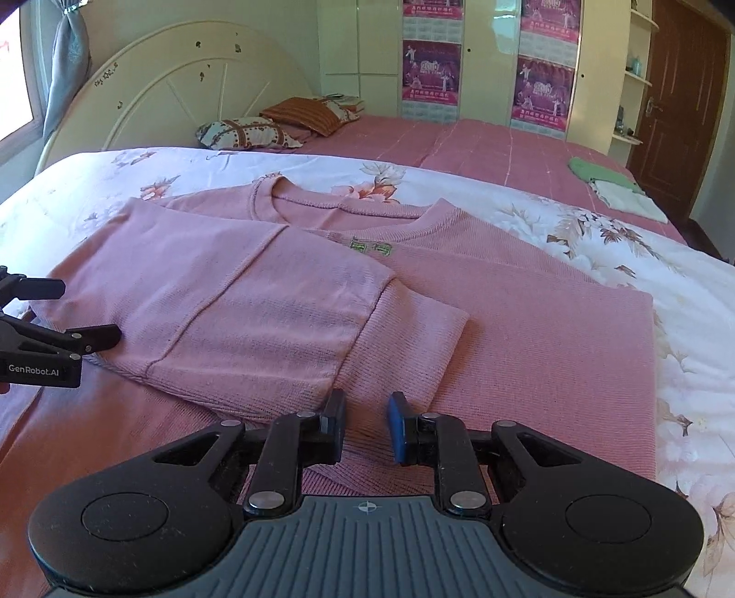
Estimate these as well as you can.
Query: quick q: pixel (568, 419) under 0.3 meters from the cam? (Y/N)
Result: Y
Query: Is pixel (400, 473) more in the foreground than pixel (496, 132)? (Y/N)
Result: Y
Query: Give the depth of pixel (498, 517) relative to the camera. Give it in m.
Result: 0.053 meters
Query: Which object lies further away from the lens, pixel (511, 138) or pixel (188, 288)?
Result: pixel (511, 138)
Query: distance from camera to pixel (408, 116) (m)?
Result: 2.042 meters
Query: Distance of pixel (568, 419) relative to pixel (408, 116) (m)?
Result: 2.376 meters
